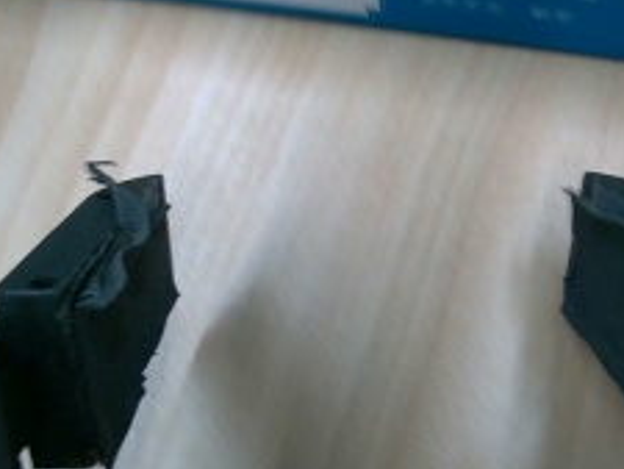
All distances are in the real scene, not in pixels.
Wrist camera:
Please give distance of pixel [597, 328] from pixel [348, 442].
4.4 cm
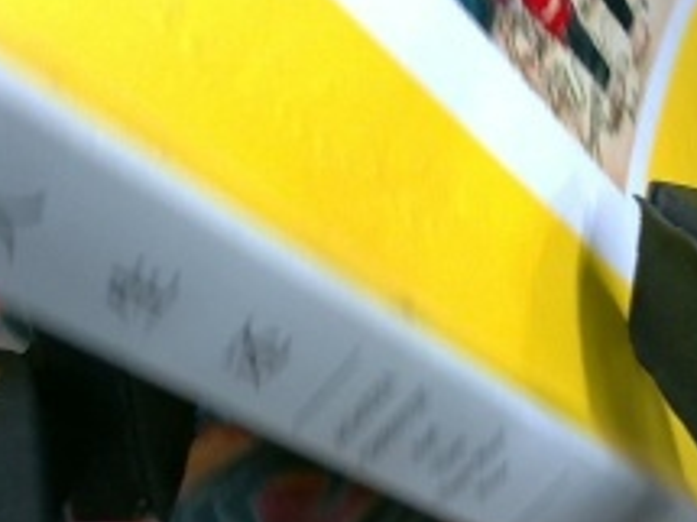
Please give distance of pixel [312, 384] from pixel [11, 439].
3.0 cm
